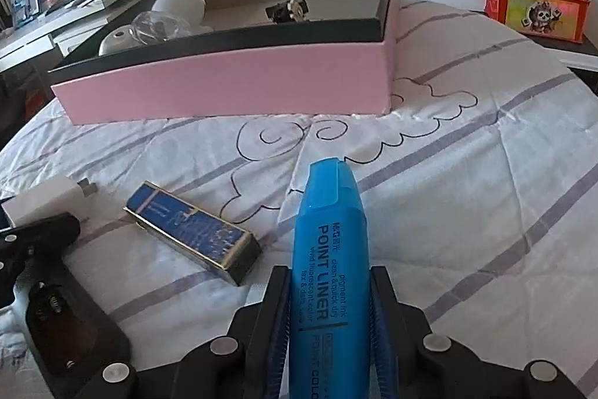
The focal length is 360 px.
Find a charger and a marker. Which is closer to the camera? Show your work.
Charger: pixel (42, 205), depth: about 15.3 cm
Marker: pixel (331, 284), depth: about 10.1 cm
Depths: 10.1 < 15.3
Answer: marker
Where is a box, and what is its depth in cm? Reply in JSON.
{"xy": [229, 79], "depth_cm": 20.5}
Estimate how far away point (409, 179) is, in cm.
16.2
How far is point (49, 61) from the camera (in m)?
1.636
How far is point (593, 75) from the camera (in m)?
0.805
